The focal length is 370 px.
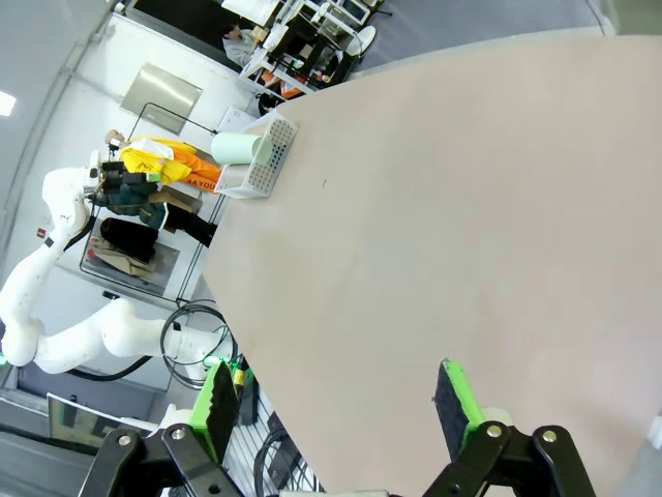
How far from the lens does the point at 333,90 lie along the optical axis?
2.594 feet

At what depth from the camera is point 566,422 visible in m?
0.221

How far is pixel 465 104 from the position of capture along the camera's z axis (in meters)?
0.428

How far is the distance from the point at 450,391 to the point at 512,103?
37.0cm

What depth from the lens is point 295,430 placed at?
481 mm

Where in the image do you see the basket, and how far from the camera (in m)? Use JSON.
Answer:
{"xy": [264, 165], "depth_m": 0.836}

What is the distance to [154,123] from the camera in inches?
146.40

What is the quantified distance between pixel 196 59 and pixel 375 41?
2.211 meters

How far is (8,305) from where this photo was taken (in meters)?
0.716

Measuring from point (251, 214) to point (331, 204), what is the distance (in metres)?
0.372

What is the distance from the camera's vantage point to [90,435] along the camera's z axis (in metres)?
1.006

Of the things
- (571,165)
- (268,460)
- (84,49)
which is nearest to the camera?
(571,165)

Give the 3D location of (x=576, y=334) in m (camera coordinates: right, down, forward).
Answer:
(0.186, 0.056, 0.241)

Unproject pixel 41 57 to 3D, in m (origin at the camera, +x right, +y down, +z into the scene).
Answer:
(-2.565, -1.795, 2.231)

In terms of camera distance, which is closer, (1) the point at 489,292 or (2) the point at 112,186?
(1) the point at 489,292

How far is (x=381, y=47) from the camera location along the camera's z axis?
2.655 m

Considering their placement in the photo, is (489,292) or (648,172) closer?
(648,172)

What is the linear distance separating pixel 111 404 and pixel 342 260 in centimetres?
513.5
